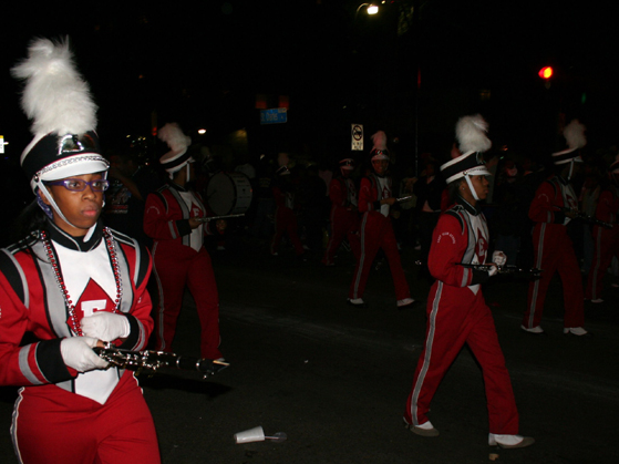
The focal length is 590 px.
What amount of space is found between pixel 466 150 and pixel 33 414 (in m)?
3.47

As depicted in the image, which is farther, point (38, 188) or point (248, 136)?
point (248, 136)

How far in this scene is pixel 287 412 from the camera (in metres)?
4.88

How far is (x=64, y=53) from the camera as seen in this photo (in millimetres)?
2626

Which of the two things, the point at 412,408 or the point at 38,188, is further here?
the point at 412,408

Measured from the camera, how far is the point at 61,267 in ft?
7.70

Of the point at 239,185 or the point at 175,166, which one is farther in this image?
the point at 239,185

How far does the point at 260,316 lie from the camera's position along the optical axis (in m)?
8.20

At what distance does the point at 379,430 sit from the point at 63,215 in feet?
9.98

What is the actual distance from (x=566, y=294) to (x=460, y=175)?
3262mm

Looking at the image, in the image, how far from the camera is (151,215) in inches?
218

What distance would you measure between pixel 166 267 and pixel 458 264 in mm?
2819

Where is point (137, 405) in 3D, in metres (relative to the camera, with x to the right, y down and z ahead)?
(-0.71, 0.72, 2.48)

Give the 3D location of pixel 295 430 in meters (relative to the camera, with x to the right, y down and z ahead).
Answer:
(-0.11, 1.52, 4.54)

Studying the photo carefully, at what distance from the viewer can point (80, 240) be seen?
2419 mm

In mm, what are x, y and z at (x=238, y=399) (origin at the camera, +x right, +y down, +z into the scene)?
(-617, 1460, 5202)

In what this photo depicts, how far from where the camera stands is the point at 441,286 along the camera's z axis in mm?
4139

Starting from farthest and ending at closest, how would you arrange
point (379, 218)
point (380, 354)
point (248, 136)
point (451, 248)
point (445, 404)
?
1. point (248, 136)
2. point (379, 218)
3. point (380, 354)
4. point (445, 404)
5. point (451, 248)

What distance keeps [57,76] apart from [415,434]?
11.2 feet

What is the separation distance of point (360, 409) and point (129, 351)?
3.11 m

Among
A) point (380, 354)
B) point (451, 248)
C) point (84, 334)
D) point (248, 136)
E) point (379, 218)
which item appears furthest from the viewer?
point (248, 136)

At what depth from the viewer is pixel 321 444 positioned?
4.29 metres

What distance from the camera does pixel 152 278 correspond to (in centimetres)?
712
